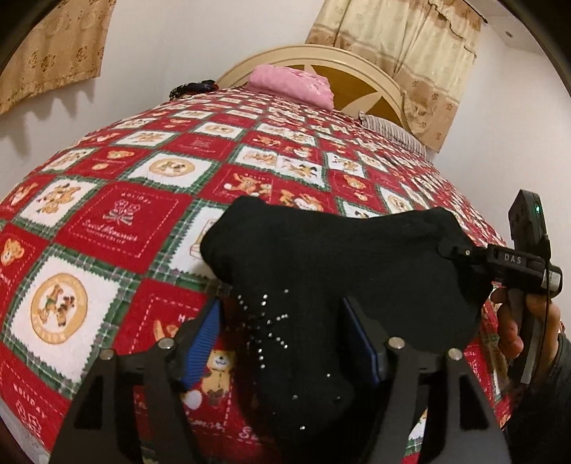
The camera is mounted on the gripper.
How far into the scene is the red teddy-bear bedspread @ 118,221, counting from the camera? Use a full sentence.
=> Along the camera's viewing axis, the red teddy-bear bedspread @ 118,221 is 139 mm out.
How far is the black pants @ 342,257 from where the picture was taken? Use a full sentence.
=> The photo places the black pants @ 342,257 at a depth of 128 mm.
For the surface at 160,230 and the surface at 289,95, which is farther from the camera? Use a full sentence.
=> As for the surface at 160,230 and the surface at 289,95, the farther away is the surface at 289,95.
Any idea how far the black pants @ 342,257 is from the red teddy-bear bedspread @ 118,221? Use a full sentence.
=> The Euclidean distance from the black pants @ 342,257 to the red teddy-bear bedspread @ 118,221 measures 168 mm.
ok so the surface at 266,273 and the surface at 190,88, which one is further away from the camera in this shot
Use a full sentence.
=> Of the two, the surface at 266,273 and the surface at 190,88, the farther is the surface at 190,88.
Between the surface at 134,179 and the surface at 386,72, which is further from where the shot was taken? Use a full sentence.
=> Between the surface at 386,72 and the surface at 134,179, the one lying at greater depth is the surface at 386,72.
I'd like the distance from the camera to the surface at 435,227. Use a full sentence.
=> Seen from the camera, the surface at 435,227 lies at a depth of 186 mm.
